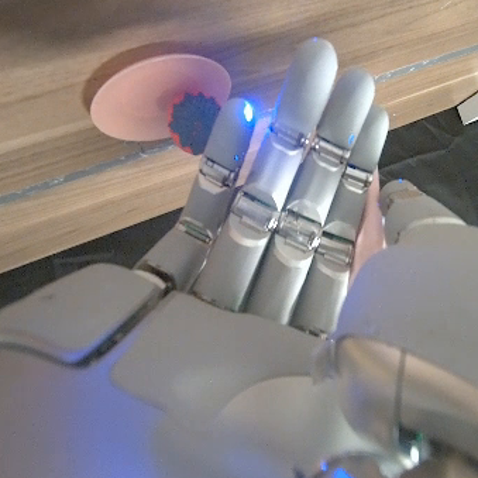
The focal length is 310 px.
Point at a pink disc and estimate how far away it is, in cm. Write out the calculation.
Location: (137, 95)
Edges: (101, 130), (213, 62)
Apparent size = √((213 − 101)² + (130 − 62)²) = 131 px
Physical size ≈ 9.4 cm
Distance = focal length × physical size / apparent size = 310 × 9.4 / 131 = 22.2 cm
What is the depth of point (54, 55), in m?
0.17
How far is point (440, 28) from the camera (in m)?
0.32
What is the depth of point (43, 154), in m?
0.24
